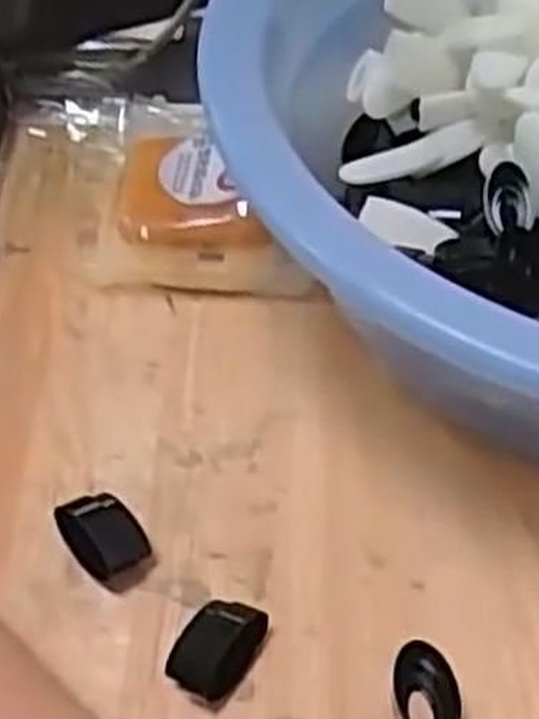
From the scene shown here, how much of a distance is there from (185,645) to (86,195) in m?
0.245

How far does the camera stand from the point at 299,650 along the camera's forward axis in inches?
14.40

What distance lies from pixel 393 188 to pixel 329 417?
0.349 feet

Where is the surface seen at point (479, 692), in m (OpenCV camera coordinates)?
(0.068, 0.108, 0.353)

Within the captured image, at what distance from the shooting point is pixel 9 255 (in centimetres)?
49.5

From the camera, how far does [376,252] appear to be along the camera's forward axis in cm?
33.0

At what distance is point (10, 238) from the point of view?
0.503m

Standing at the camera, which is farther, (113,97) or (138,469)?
(113,97)

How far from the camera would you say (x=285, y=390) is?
17.25 inches

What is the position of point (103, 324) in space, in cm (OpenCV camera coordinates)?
(-6.8, -1.4, 46.6)

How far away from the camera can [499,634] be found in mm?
366

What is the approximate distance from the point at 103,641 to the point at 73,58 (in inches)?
11.77

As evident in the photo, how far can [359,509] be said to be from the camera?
399 millimetres

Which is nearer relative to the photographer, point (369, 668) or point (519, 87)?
point (369, 668)

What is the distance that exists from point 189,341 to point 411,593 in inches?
5.70

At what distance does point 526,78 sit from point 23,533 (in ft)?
0.915

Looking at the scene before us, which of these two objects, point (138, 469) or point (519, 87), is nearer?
point (138, 469)

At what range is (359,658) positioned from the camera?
0.360 m

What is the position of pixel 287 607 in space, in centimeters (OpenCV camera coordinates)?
(0.6, 8.4, 37.6)

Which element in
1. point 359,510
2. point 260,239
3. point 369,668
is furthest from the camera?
point 260,239

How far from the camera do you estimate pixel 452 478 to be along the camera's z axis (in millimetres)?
409

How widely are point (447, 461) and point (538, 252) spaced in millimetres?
91

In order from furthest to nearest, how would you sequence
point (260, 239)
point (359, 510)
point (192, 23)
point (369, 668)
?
1. point (192, 23)
2. point (260, 239)
3. point (359, 510)
4. point (369, 668)
